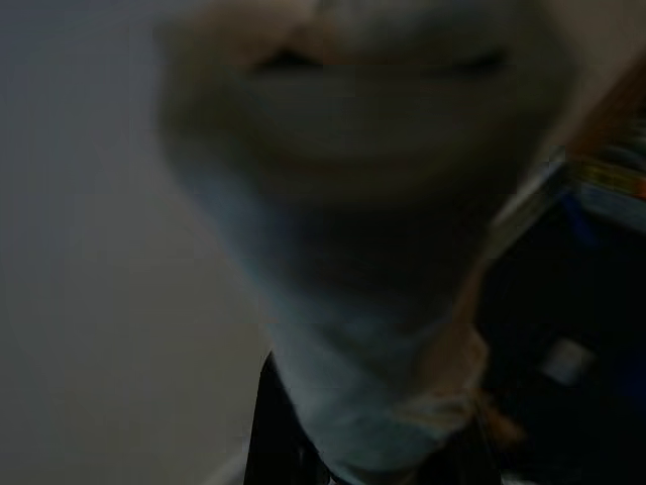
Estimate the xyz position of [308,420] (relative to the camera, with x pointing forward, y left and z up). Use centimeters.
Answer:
(6.3, 0.3, -2.8)

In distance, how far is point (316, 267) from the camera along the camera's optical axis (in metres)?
0.073

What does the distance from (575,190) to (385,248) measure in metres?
0.822

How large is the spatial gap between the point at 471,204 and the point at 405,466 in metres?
0.053

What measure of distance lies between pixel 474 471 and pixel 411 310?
24 mm

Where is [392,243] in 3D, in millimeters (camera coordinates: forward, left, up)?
(70, -11, -1)

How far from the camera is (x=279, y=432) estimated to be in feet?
0.207

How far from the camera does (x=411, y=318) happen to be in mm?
64

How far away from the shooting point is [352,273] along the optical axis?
0.232ft

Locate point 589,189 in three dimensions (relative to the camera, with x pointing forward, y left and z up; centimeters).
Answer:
(72.1, -45.9, 8.7)

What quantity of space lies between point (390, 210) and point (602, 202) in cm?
78.4

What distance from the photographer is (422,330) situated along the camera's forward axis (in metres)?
0.063

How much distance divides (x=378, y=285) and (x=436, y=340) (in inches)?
0.49

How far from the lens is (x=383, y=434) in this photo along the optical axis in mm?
60

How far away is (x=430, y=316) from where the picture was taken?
6.5 cm

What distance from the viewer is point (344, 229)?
0.076 m

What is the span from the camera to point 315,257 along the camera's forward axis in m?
0.073

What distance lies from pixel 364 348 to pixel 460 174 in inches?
2.53
